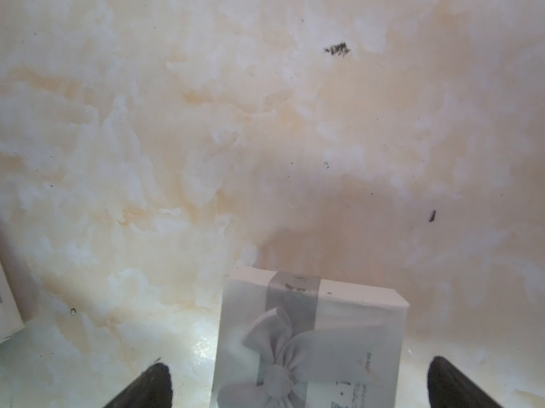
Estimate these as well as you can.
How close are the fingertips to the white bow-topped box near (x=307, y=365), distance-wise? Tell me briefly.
0.4 centimeters.
